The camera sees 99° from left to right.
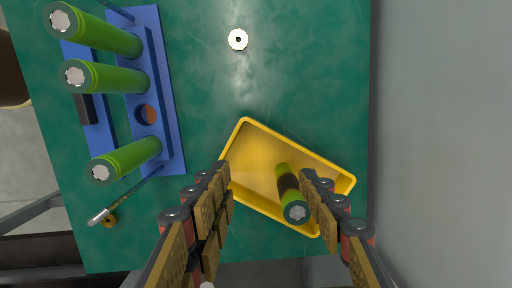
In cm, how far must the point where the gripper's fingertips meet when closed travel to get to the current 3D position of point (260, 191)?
24.0

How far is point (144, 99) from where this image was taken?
337 mm

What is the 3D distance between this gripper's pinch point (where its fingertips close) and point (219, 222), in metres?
0.042

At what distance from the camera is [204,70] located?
356mm

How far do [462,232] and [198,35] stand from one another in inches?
16.38

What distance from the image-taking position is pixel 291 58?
1.152ft

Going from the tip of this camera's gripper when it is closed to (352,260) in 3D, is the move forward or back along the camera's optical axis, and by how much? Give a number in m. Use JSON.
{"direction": "back", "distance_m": 0.074}

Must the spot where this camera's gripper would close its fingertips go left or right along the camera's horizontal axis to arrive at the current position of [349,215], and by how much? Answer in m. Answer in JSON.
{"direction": "right", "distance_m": 0.042}

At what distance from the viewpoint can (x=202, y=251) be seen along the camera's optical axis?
120 millimetres

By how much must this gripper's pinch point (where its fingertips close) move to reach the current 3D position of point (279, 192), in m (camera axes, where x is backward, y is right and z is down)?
(-0.131, 0.024, 0.029)

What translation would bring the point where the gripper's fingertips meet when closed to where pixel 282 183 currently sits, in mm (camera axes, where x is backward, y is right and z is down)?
(-139, 29, 18)

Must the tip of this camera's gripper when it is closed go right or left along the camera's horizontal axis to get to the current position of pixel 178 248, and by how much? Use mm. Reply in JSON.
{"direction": "left", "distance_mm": 37}

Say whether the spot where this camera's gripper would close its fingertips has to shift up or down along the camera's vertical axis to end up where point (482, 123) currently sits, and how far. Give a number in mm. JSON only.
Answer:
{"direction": "up", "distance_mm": 54}

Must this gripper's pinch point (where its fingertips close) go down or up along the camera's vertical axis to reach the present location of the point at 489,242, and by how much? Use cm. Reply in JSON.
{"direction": "down", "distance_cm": 5.3}

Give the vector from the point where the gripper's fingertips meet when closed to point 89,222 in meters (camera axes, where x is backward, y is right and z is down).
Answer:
(-0.053, -0.172, 0.042)

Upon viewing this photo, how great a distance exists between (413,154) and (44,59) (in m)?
0.569

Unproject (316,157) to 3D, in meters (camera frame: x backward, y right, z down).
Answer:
(-0.336, 0.092, 0.021)

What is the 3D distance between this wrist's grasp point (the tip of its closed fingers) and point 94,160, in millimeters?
194

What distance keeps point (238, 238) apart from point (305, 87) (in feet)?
1.000

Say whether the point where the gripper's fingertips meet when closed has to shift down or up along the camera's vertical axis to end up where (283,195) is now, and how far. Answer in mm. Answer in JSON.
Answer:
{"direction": "down", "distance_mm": 28}
